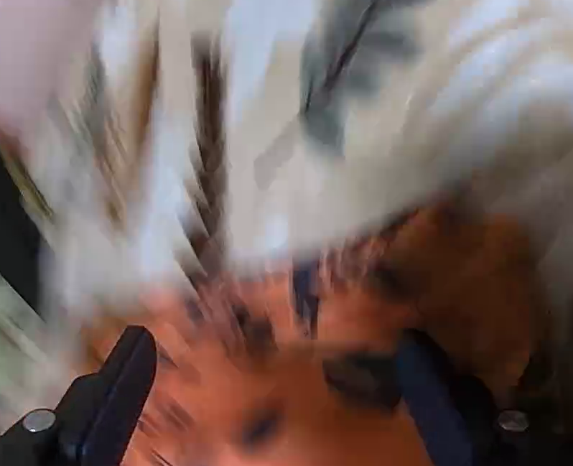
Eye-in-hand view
The estimated depth of the surface at 35,188 from the camera is 54.8 centimetres.
Looking at the surface at 258,462 and the surface at 452,388, what sits nearer the lens is the surface at 452,388.
Between the surface at 316,67 and the surface at 530,375, the one closer to the camera is the surface at 530,375.
The range from the camera to the surface at 415,154 is 13.0 centimetres.
In camera coordinates, the surface at 310,120 has a depth of 17.2 centimetres.
Taking depth into account, the surface at 35,188 and the surface at 258,462 are 55.4 centimetres apart.
